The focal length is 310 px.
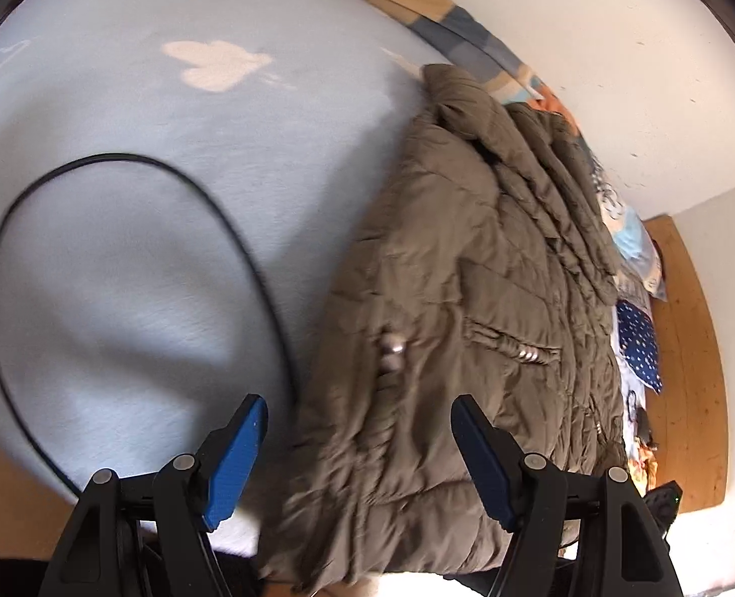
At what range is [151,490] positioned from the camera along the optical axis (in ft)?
0.189

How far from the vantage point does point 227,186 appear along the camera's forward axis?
14.0 cm

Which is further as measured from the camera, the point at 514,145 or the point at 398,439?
the point at 514,145

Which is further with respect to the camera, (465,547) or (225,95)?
(225,95)

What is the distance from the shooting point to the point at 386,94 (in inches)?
10.54

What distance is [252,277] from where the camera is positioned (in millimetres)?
135

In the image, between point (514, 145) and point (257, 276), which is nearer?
point (257, 276)

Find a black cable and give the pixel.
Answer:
(242, 243)

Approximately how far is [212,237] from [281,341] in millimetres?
58

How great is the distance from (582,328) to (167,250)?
1.298 ft

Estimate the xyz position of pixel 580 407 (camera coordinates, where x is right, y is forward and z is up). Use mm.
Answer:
(224, 254, -109)

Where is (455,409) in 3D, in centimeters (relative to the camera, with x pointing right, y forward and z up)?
(3.2, 10.4, -4.0)

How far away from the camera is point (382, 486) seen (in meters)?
0.109

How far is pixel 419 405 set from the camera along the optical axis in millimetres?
130

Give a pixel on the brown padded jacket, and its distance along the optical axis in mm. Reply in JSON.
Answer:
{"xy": [463, 304], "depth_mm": 168}

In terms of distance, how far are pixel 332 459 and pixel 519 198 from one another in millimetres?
293

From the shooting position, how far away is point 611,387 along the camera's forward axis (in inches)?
13.35

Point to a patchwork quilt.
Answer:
(463,32)

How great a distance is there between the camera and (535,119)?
0.993 ft

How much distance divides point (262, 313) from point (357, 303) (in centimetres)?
4.4
